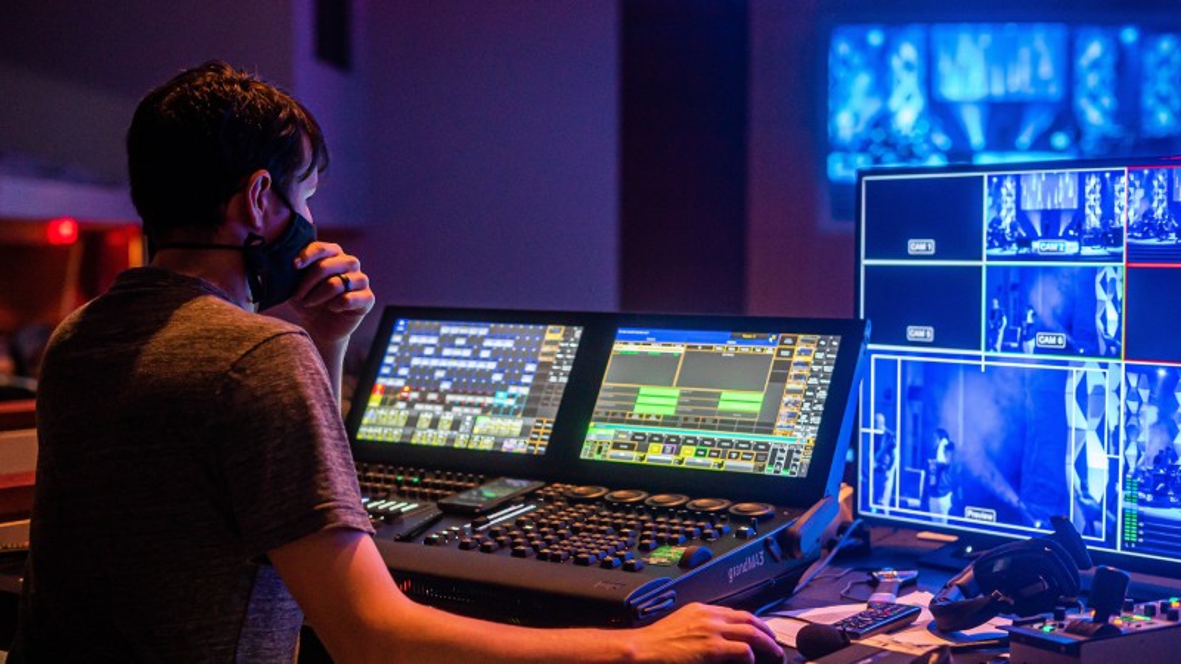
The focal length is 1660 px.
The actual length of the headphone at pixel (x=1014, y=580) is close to 0.2 meters.
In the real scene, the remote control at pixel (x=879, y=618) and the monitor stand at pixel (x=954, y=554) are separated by 0.4 meters, point to point.
